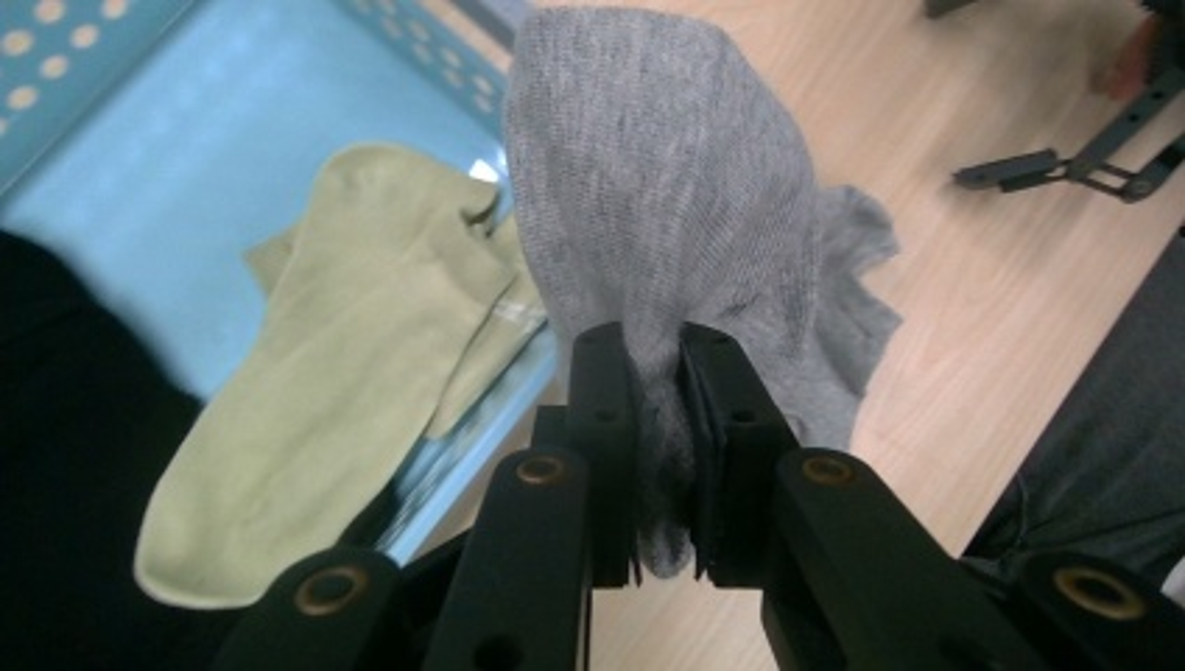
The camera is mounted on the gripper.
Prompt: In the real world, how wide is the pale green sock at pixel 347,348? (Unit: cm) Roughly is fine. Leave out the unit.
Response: 7

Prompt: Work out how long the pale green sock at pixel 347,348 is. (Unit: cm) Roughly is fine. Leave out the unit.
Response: 18

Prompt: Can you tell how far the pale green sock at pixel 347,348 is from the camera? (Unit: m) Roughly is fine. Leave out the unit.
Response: 0.24

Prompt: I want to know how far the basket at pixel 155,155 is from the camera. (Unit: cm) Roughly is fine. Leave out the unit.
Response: 24

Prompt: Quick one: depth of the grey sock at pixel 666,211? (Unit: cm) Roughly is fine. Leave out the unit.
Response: 12

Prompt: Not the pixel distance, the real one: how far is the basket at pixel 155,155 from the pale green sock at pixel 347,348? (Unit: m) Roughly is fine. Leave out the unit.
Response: 0.11

